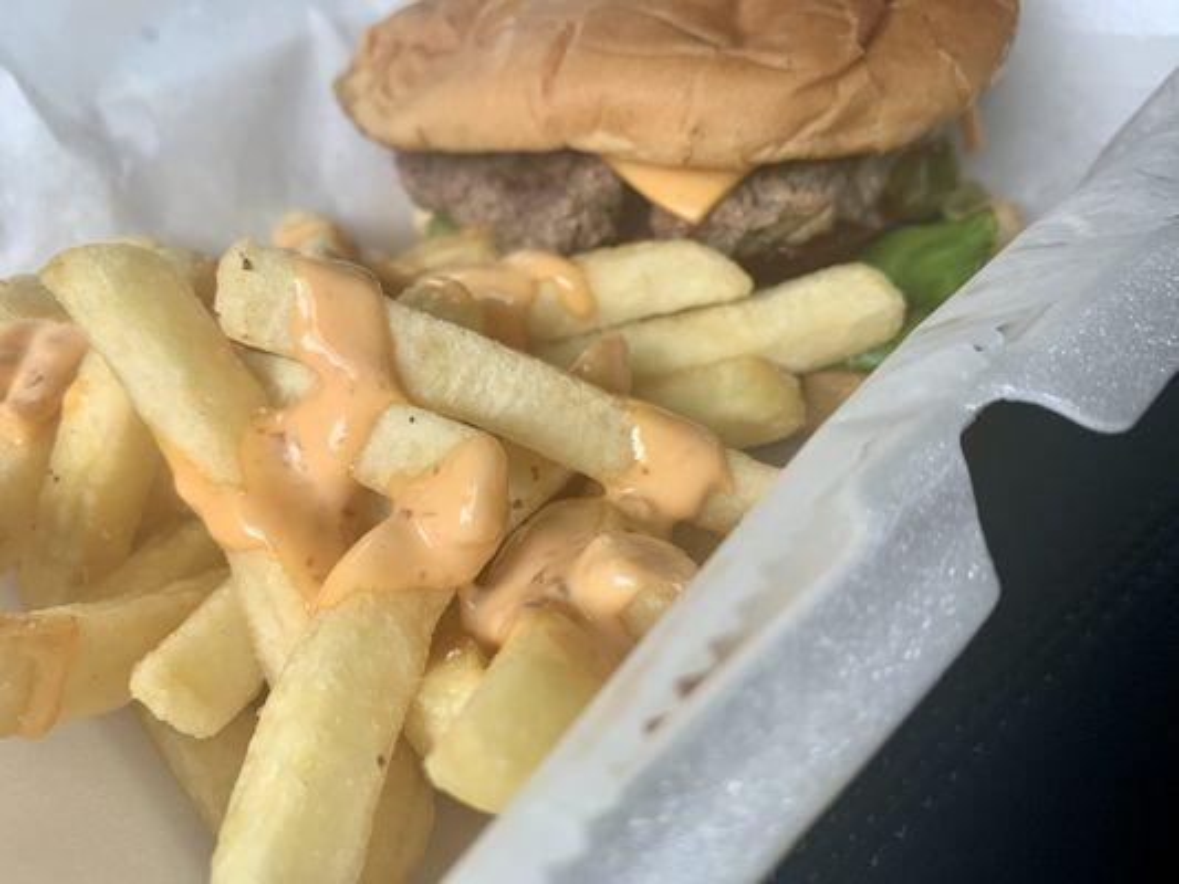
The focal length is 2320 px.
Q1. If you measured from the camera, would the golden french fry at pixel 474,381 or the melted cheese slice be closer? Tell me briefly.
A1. That would be the golden french fry.

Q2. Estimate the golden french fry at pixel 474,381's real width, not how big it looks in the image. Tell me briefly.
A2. That'd be about 1.1 cm.

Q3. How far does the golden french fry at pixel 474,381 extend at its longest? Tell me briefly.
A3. Somewhere around 7.9 cm.

